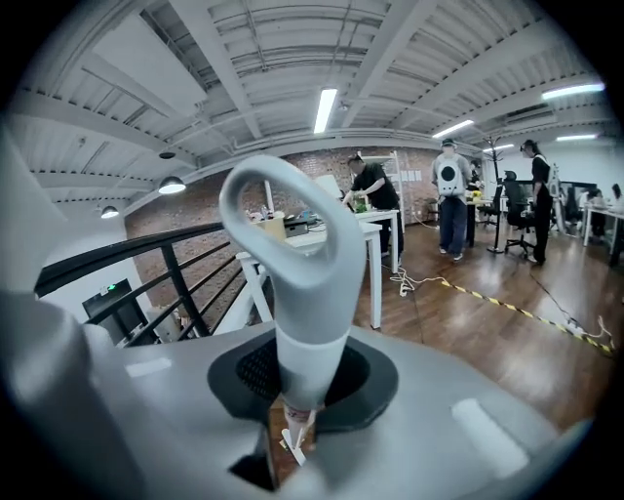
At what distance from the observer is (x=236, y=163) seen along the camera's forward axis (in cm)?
320.0

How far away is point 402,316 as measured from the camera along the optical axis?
100.4cm

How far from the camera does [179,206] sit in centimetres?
328.3

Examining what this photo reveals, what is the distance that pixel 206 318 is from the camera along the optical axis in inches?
158.19

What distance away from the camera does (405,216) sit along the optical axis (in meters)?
3.810

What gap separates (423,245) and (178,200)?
235.06 inches

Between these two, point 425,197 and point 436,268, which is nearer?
point 436,268

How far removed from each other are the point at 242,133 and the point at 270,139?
0.739 m

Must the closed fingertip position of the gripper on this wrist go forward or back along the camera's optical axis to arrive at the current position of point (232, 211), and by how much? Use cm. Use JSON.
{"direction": "back", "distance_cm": 3.8}

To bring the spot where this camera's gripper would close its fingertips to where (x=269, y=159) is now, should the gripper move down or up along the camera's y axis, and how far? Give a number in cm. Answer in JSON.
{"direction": "up", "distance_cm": 10.1}

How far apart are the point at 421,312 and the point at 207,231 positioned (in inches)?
75.57

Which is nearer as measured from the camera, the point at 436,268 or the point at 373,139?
the point at 436,268

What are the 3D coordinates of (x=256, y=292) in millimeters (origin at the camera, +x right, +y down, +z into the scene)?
(-315, 269, 823)

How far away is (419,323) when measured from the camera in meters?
0.883

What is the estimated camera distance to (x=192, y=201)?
330.3 cm

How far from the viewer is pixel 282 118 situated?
254.8 centimetres

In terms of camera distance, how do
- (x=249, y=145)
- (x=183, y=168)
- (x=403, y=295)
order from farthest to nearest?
(x=183, y=168) → (x=249, y=145) → (x=403, y=295)

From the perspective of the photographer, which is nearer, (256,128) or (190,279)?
(256,128)

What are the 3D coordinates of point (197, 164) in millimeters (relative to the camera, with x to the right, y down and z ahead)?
(-2984, -2183, 3029)

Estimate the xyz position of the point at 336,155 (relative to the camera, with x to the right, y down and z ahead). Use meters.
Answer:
(0.682, -2.334, 3.387)

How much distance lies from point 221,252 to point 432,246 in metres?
4.785

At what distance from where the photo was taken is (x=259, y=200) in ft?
11.478

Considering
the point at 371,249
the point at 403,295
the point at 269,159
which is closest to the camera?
the point at 269,159

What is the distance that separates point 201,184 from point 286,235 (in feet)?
12.897

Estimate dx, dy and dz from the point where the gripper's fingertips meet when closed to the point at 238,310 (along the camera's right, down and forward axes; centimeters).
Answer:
(-70.3, 57.1, 120.3)

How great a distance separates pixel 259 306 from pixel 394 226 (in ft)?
5.026

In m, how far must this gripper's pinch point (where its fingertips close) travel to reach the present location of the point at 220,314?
1.375
